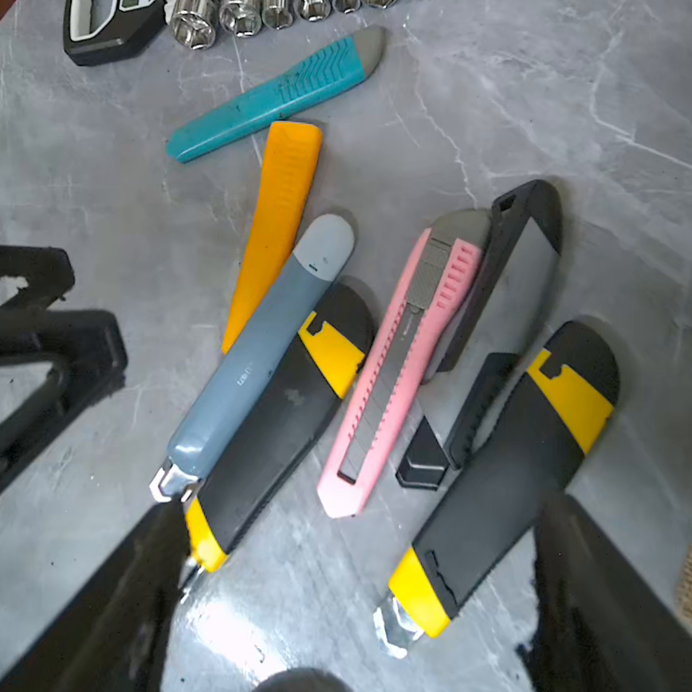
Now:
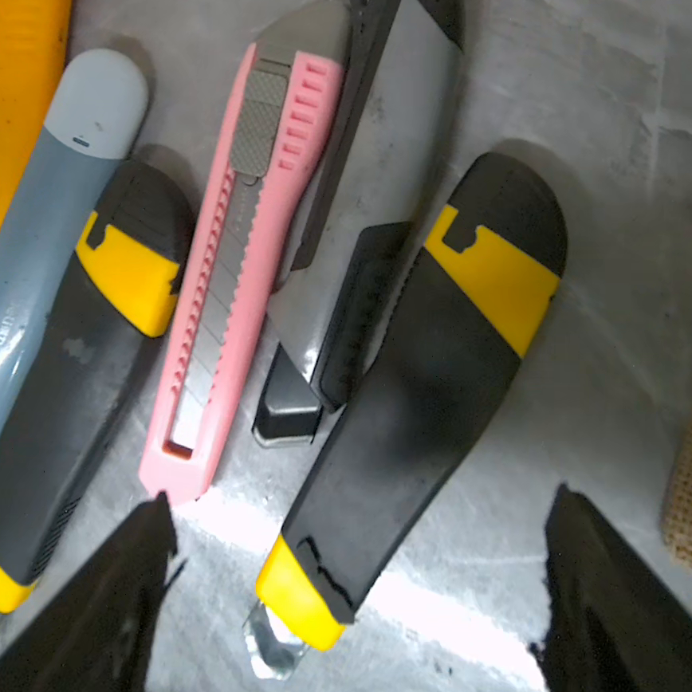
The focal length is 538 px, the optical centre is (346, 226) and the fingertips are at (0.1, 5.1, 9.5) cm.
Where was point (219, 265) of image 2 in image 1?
[389, 359]
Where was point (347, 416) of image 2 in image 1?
[465, 474]
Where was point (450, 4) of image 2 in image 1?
[555, 228]
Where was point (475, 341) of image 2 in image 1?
[556, 438]
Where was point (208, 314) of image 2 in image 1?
[378, 390]
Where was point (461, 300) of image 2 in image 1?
[549, 409]
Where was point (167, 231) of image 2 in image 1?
[361, 332]
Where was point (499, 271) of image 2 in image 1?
[575, 396]
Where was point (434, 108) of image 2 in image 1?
[540, 288]
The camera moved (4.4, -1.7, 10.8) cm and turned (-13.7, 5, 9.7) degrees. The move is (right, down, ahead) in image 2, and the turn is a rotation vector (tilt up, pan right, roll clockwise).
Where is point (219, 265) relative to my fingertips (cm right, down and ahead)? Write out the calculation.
Match in image 1: (389, 359)
Lens distortion: small
Corrected for the turn = (389, 359) rotated by (13.7, -5, -9.7) degrees = (352, 223)
Disparity in x = 352 - 219 = 133 px
Pixels from centre = 352 - 346 = 6 px
Depth = (focal length * move right - pixels from centre * move ahead) / disparity = (538 * 4.4 - 6 * 10.8) / 133 = (2367.2 - 64.8) / 133 = 2302.4 / 133 = 17.3 cm
Right of the camera = (x - centre x) * depth / focal length = (219 - 346) * 17.3 / 538 = -4.1 cm
Down from the camera = (y - centre y) * depth / focal length = (265 - 226) * 17.3 / 538 = 1.3 cm
From the fingertips = (right, down, depth) - fingertips = (-4.1, 1.3, 17.3) - (0.1, 5.1, 9.5) = (-4.2, -3.8, 7.8) cm
If I closed now, would that point be between the fingertips? no
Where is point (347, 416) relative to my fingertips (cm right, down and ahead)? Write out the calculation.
Match in image 1: (465, 474)
Lens distortion: small, but non-square pixels can throw off triangulation
Depth by eye ~ 16.0 cm
Right of the camera ~ 0.0 cm
Down from the camera ~ 5.3 cm
From the fingertips = (right, down, depth) - fingertips = (0.0, 5.3, 16.0) - (0.1, 5.1, 9.5) = (-0.1, 0.2, 6.5) cm
If I closed now, would that point be between the fingertips? no
